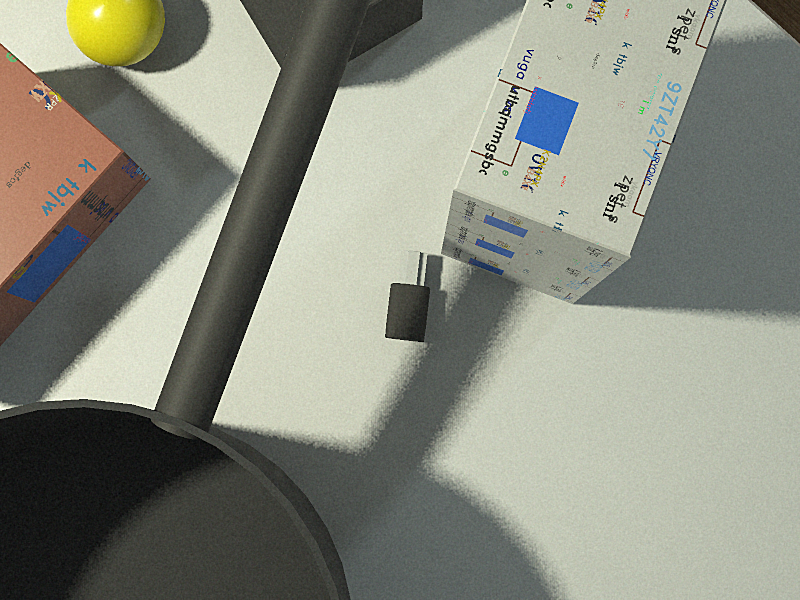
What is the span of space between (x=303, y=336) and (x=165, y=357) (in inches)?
2.45

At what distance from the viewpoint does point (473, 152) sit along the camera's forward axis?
48.1 cm

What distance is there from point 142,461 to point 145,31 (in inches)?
7.39

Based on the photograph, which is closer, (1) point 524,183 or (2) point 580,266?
(1) point 524,183

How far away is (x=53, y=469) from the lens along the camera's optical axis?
636 millimetres

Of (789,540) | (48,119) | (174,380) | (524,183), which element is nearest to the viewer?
(524,183)

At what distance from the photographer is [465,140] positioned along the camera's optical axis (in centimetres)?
65.4

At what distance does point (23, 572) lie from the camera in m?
0.632

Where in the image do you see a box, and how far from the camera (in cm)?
(576, 139), 48.1 cm

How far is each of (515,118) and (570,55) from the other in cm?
2.8

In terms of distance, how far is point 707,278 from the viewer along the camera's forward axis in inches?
25.48

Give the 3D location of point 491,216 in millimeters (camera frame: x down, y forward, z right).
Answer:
(-29, 503, 32)

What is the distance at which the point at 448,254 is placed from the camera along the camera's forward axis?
0.640 m

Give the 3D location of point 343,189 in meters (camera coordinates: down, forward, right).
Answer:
(-0.050, 0.652, -0.025)

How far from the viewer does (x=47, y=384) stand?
25.35 inches

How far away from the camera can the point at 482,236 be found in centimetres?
55.4

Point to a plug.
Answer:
(408, 299)

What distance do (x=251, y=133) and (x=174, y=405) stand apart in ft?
0.561

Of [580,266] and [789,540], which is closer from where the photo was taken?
[580,266]
